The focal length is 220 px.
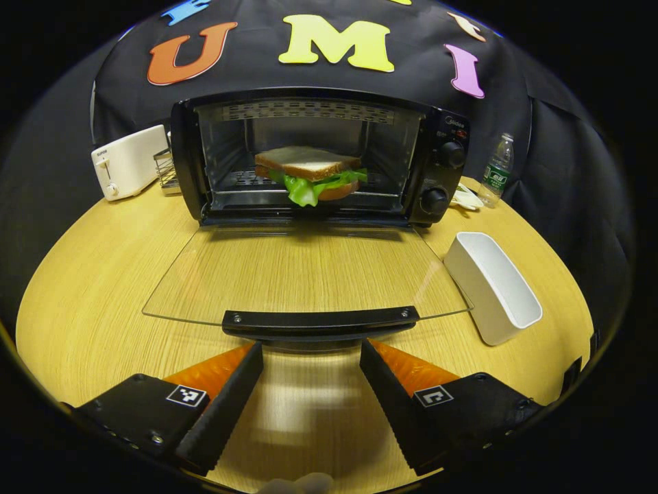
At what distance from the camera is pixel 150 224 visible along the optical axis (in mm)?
247

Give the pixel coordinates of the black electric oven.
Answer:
(428,158)

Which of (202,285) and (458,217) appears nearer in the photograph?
(202,285)

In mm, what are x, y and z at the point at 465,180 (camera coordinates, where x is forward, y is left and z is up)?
(514, -392, 215)

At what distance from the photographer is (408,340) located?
0.520 ft

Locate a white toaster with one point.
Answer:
(127,162)

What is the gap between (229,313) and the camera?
129 millimetres

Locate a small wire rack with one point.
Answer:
(167, 169)

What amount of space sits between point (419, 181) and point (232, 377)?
261mm

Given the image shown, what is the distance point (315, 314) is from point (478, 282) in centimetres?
15.6

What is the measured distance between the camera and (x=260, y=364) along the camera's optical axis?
123mm

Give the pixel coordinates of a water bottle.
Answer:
[497, 169]

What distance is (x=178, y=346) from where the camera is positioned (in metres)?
0.129

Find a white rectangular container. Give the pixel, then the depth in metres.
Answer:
(493, 285), 0.153 metres

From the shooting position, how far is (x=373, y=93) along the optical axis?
0.155 metres

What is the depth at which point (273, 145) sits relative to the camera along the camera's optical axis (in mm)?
355

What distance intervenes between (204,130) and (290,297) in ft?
0.705

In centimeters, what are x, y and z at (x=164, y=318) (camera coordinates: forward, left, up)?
(14.6, 14.8, -7.3)

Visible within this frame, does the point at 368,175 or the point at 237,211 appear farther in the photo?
the point at 368,175

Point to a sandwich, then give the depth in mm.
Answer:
(310,174), 211 mm

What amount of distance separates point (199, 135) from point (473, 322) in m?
0.353

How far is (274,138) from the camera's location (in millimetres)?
346

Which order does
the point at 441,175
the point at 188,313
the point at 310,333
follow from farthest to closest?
the point at 441,175, the point at 188,313, the point at 310,333
